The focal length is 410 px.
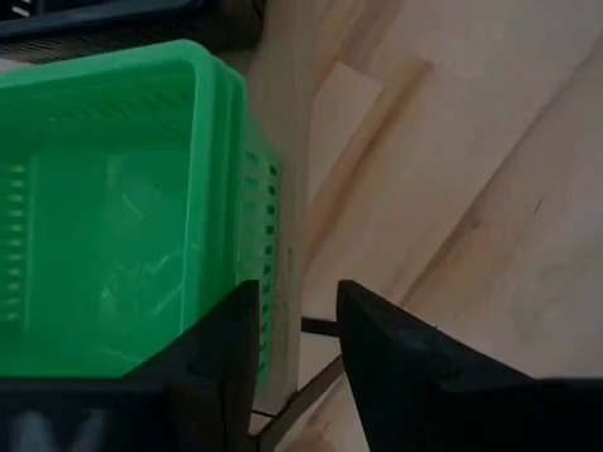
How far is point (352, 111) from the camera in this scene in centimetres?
30.0

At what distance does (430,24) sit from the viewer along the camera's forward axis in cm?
28.2

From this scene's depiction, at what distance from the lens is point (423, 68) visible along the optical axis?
0.28 metres

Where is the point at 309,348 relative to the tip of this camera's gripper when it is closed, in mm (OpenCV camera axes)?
(5, 73, 201)

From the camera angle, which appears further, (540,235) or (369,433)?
(540,235)

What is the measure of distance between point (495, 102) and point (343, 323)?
227 mm

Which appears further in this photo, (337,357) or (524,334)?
(337,357)

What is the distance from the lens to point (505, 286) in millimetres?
268

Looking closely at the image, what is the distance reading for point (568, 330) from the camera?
0.841 ft

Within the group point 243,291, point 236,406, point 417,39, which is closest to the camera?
point 236,406

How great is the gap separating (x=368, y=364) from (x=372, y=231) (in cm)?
21.6

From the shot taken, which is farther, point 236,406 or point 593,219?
point 593,219

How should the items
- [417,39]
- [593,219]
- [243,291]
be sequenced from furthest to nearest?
[417,39], [593,219], [243,291]

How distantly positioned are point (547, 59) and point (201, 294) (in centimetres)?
26.3

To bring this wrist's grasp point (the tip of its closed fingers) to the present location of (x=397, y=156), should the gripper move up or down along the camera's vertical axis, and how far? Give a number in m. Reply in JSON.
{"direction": "up", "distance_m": 0.068}

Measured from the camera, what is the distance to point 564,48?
256mm

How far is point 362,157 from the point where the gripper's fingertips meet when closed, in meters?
0.20

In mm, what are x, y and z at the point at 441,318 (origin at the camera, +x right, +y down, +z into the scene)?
(93, 62, 280)

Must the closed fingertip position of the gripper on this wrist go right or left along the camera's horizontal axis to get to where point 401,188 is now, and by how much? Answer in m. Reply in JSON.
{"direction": "right", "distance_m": 0.068}

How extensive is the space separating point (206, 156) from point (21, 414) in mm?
73

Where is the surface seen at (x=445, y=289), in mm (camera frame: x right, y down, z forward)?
(95, 42, 280)

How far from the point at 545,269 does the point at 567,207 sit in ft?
0.13

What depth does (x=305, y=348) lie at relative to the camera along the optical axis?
0.31 metres

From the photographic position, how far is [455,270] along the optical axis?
0.28 m

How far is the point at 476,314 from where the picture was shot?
27.3 cm

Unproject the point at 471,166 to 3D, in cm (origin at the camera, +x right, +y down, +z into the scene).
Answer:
(10.9, -3.9, 27.3)

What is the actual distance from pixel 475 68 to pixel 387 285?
154 mm
